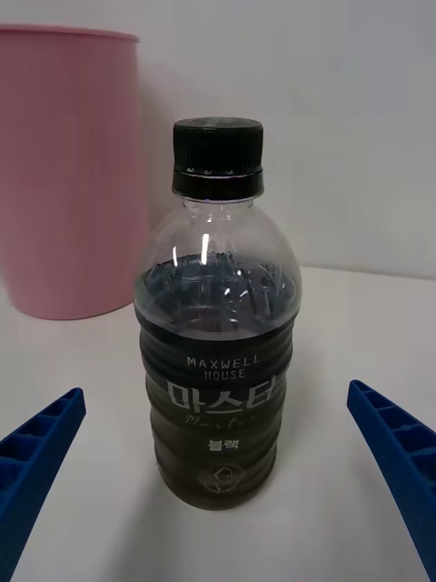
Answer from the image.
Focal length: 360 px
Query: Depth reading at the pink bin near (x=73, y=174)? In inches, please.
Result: Approx. 10.5 inches
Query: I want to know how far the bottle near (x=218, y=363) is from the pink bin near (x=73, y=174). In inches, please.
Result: Approx. 8.4 inches
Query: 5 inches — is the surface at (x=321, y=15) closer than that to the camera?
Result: No
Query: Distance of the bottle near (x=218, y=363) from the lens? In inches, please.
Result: Approx. 4.8 inches
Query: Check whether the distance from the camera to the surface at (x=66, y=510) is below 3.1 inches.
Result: No
